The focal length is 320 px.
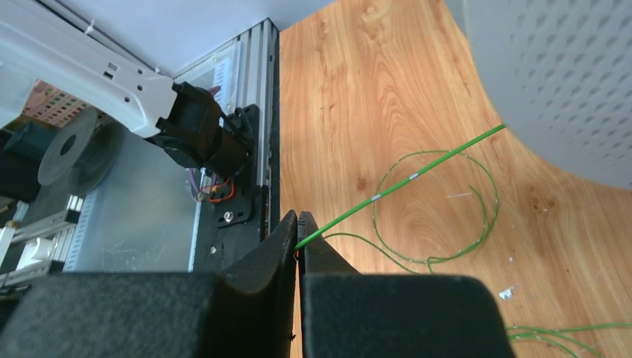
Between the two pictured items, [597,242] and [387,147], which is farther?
[387,147]

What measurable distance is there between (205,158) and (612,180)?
39.0cm

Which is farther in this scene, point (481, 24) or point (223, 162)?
point (223, 162)

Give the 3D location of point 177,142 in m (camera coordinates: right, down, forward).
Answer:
(-0.156, -0.040, 0.369)

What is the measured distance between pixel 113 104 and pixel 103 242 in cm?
40.4

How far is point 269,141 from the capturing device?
482mm

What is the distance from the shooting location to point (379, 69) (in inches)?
16.74

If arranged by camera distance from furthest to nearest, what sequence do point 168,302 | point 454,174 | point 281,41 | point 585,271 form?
point 281,41 → point 454,174 → point 585,271 → point 168,302

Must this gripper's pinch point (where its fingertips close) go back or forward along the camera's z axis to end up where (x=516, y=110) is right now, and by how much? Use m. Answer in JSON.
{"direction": "back", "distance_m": 0.056}

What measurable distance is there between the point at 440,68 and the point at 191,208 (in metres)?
0.41

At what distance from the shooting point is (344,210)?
0.37 m

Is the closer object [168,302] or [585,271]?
[168,302]

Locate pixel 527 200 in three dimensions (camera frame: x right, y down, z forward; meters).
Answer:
(0.188, 0.020, 0.279)

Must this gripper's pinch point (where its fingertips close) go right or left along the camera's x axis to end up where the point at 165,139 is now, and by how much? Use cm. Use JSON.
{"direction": "left", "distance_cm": 16.3}

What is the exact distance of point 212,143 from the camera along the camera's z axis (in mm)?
412

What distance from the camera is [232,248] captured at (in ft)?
1.41

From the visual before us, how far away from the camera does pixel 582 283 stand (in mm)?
240

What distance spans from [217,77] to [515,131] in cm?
61.3

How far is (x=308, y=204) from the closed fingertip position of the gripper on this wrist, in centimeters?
25.1

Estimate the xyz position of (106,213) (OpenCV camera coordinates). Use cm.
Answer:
(-42.2, 7.5, 64.9)

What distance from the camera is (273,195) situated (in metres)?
0.44

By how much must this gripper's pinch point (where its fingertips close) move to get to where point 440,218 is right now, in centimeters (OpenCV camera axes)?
(13.0, 2.1, 16.3)

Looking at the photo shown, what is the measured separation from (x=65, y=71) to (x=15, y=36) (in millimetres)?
39

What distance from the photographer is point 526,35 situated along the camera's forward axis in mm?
76

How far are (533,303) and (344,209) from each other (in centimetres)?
19.2

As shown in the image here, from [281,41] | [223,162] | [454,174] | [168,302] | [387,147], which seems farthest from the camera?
[281,41]

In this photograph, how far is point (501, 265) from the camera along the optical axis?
0.27 meters
